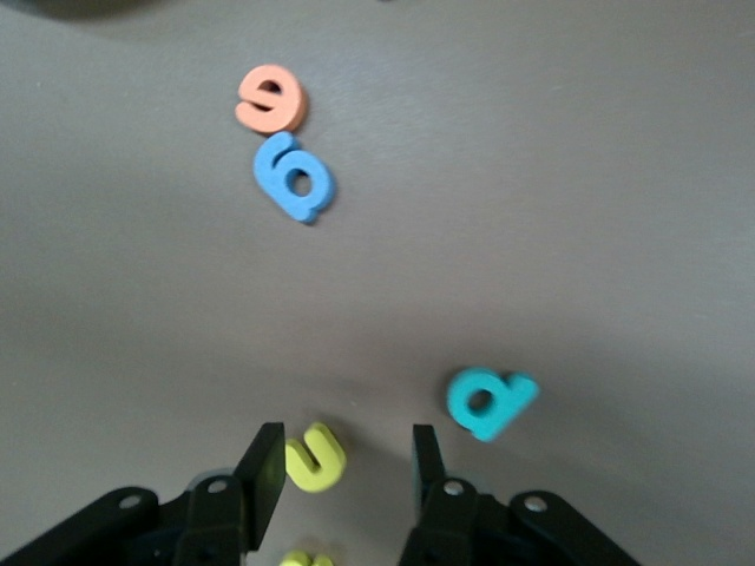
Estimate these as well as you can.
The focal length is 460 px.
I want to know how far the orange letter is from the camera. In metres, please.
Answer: 0.178
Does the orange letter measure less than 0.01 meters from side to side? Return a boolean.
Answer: False
